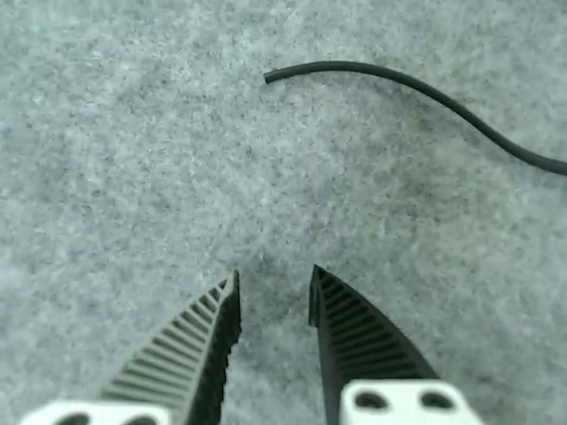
[request] depth of point (366,283)
(in cm) No need to be exact. Reply in plain English.
[reply] About 15 centimeters from the camera.
[request] What depth would a depth sensor at the camera report for point (77,27)? (in cm) No need to be exact. Reply in plain English.
[reply] 14 centimeters from the camera.
[request] Checking: how far is point (306,282) from my camera right now? (in cm) No need to be exact. Reply in plain English.
[reply] Point (306,282) sits about 14 centimeters away.
[request] Where along the depth axis is point (436,182), counting from the camera? (in cm) No need to be exact. Reply in plain English.
[reply] Roughly 15 centimeters from the viewpoint.
[request] Under 20 centimeters from the camera, point (28,352)? Reply YES or NO.
[reply] YES
